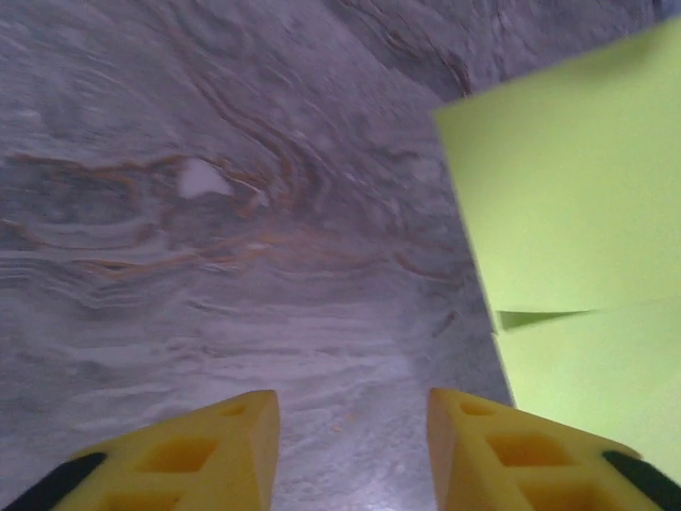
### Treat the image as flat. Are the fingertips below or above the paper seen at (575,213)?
The fingertips appear below the paper seen at (575,213) in the image.

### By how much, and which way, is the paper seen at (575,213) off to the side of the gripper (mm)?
Close to 87 mm right.

